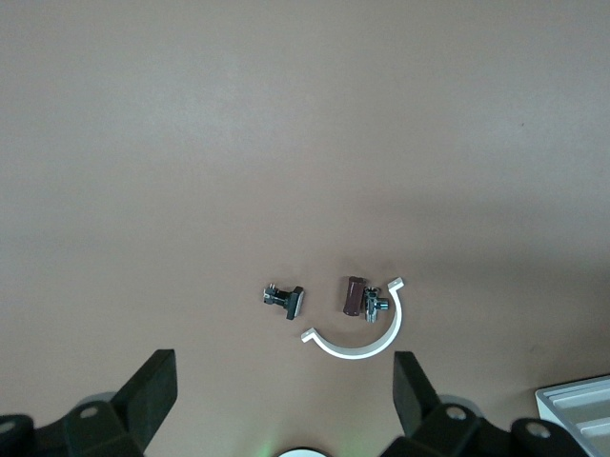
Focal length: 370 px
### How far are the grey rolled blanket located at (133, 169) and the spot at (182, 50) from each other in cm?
I don't see the grey rolled blanket anywhere in the frame.

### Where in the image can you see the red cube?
I'd need a view that shows the red cube, and this one doesn't.

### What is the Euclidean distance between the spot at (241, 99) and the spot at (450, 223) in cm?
roughly 38.9 cm

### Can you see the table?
yes

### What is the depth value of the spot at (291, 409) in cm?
roughly 69.0 cm

